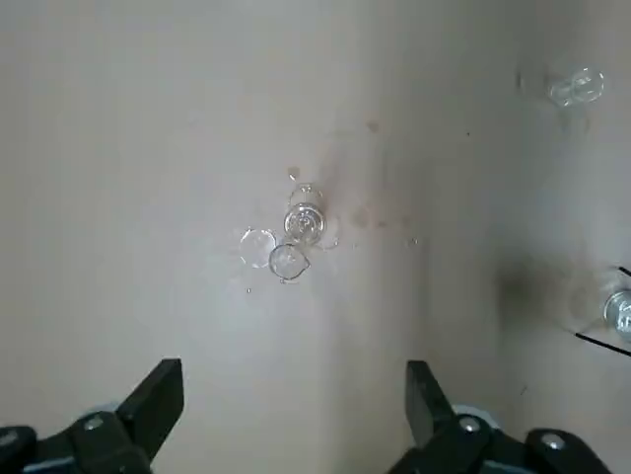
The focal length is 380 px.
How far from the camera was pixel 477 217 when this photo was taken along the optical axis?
0.54m

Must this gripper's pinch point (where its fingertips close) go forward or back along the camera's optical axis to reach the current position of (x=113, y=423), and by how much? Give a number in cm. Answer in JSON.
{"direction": "back", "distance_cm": 5.8}

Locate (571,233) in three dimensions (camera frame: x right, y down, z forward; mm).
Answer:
(363, -13, 541)

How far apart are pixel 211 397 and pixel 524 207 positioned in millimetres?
548

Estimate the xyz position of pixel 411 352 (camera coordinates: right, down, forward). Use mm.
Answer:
(143, 166, 578)

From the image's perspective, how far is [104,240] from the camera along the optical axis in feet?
1.83

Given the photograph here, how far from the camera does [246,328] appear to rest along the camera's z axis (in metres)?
0.58

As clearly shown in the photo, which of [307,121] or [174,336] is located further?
[174,336]

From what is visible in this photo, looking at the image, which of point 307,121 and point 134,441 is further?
point 307,121

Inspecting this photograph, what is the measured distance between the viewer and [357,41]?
50.3 cm

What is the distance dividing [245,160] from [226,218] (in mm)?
88

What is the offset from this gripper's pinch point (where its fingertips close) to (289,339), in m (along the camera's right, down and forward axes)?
(-0.034, 0.096, 0.424)

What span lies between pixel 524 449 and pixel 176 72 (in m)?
0.56

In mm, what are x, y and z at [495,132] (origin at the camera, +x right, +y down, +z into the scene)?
(243, -150, 520)

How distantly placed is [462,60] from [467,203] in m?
0.19

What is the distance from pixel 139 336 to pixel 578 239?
66.5 cm

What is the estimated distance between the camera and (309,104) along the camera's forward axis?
519 millimetres

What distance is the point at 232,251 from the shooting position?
55.8 cm

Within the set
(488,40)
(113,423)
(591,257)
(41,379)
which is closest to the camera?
(113,423)

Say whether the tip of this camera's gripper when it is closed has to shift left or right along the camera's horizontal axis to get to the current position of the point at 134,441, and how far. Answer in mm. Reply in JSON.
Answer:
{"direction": "left", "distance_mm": 44}

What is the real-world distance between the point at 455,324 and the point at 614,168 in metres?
0.31

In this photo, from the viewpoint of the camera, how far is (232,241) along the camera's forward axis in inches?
21.87

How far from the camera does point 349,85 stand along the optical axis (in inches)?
20.21

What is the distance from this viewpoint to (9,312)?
582 millimetres

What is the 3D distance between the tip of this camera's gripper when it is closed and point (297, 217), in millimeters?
401

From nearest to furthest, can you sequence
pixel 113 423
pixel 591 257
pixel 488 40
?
pixel 113 423 < pixel 488 40 < pixel 591 257

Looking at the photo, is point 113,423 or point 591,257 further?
point 591,257
